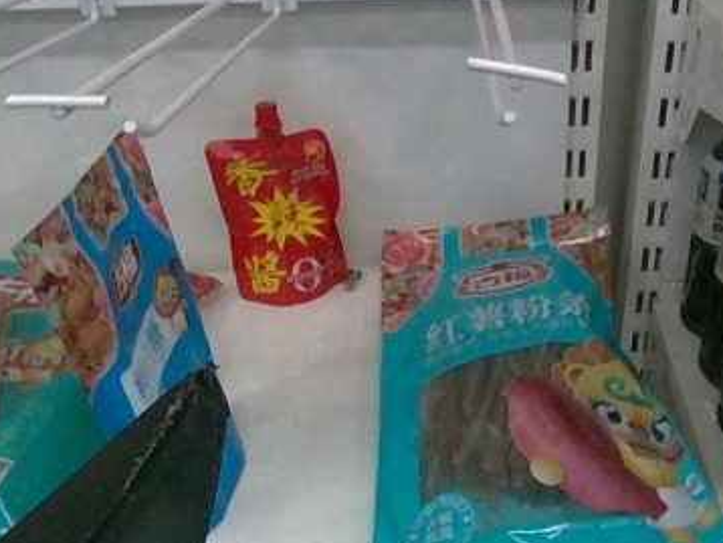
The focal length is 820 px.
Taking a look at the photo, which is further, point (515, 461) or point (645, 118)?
point (645, 118)

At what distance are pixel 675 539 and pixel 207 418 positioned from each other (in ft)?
1.331

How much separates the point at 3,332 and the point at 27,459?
11.2cm

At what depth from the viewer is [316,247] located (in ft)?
2.280

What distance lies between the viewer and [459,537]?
453 mm

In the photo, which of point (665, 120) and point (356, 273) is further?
point (356, 273)

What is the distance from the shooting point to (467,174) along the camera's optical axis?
0.704 meters

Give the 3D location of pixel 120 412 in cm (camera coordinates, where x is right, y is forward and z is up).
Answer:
(-12.1, 44.0, -7.1)

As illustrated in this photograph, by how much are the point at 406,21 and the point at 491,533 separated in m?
0.388

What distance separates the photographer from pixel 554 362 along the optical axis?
53.8 cm

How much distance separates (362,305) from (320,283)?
0.042 metres

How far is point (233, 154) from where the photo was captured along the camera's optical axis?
0.643 metres

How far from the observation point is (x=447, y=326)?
2.015 ft

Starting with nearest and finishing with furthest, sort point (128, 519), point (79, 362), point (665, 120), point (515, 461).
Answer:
point (128, 519) < point (79, 362) < point (515, 461) < point (665, 120)

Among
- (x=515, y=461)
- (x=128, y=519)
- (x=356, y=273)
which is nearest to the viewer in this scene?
(x=128, y=519)

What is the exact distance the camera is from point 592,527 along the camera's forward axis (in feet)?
1.436

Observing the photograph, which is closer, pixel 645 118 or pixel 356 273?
pixel 645 118

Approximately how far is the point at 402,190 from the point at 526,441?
0.959 ft

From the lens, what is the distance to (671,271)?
743mm

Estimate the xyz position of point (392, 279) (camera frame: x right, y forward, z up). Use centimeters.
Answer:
(2.8, 70.0, -0.6)

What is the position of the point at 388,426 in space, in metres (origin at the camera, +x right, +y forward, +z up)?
(0.019, 0.552, -0.103)

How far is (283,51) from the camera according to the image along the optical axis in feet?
2.124

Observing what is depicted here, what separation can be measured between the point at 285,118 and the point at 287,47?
0.201 feet
